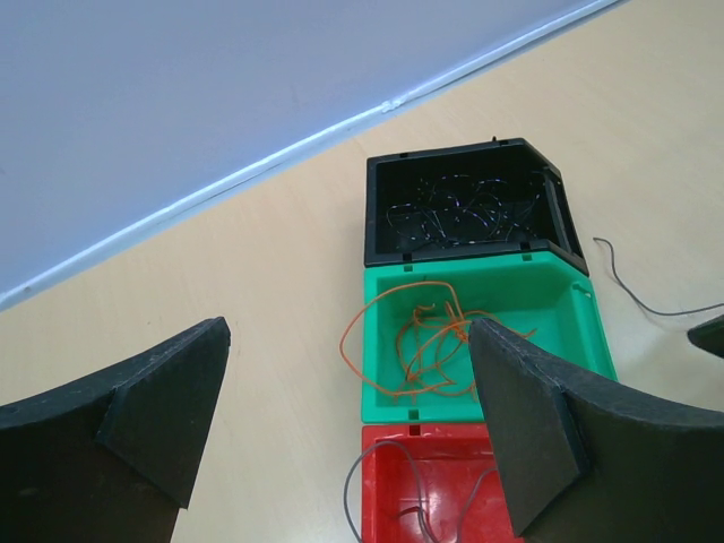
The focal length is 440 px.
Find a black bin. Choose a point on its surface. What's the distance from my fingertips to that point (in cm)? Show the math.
Where the fingertips would meet: at (347, 326), depth: about 14.9 cm
Black bin: at (489, 198), depth: about 42.4 cm
Forward = object depth - fingertip depth = 42.4 - 14.9 = 27.5 cm
Right of the fingertips: about 12.5 cm
Down from the fingertips: about -9.2 cm
Straight-line distance = sqrt(forward^2 + right^2 + down^2) = sqrt(27.5^2 + 12.5^2 + (-9.2)^2) = 31.6 cm
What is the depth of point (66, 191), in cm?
47.2
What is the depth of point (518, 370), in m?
0.106
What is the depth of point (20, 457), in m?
0.062
